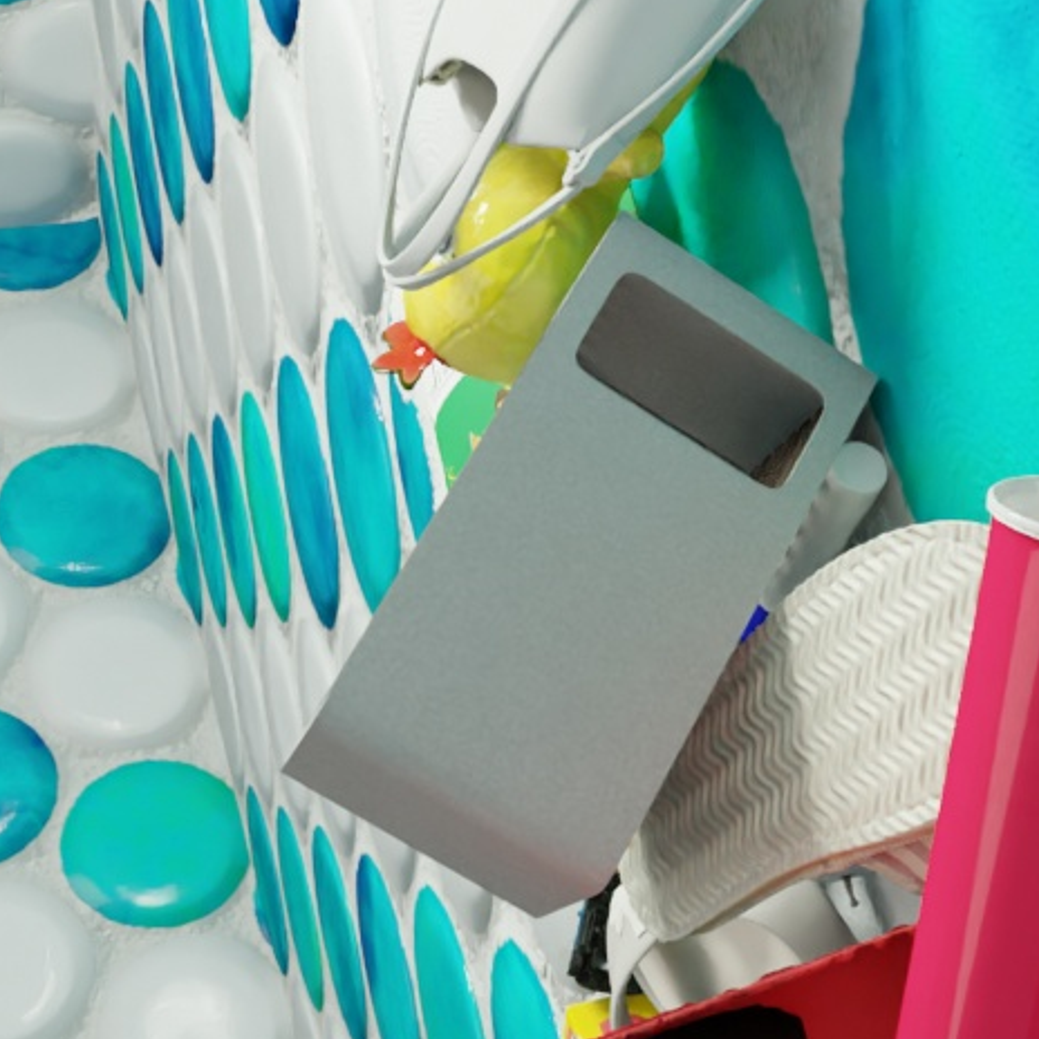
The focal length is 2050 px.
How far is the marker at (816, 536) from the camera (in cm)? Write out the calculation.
Opposite edges: (849, 440), (746, 637)
Actual size across the view ≈ 9.1 cm
Size in the image = √((849 - 746)² + (637 - 440)²) = 222 px
Distance = focal length × actual size / size in the image = 2050 × 9.1 / 222 = 84.0 cm
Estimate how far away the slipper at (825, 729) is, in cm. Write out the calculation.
Opposite edges: (981, 525), (650, 935)
Actual size across the view ≈ 19.6 cm
Size in the image = √((981 - 650)² + (935 - 525)²) = 527 px
Distance = focal length × actual size / size in the image = 2050 × 19.6 / 527 = 76.2 cm
